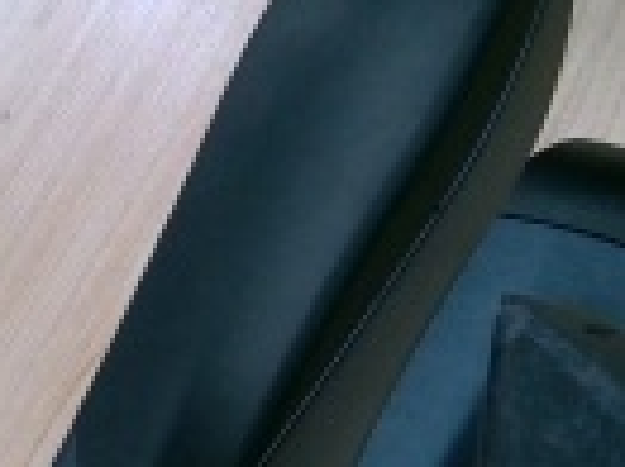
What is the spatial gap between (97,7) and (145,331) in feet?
0.728

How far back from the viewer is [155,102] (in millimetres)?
295

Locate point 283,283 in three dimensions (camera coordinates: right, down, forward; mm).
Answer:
(-4, 6, 123)

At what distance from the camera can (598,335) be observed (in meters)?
0.098

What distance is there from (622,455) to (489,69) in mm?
55

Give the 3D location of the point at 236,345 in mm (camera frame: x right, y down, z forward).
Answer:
(-9, 13, 122)

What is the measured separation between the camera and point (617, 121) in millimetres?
230

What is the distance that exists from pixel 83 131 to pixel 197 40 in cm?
4.2

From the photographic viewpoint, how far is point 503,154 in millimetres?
133

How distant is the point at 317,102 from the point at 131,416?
44 millimetres

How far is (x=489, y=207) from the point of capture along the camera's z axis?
0.135 metres

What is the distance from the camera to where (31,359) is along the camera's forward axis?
269mm

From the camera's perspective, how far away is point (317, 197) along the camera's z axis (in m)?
0.125

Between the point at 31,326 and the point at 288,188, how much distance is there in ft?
0.552

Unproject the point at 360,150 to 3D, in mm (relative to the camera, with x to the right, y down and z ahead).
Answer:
(5, -9, 125)

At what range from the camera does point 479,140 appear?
12.7 centimetres

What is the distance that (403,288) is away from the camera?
0.126 m

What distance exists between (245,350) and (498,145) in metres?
0.039
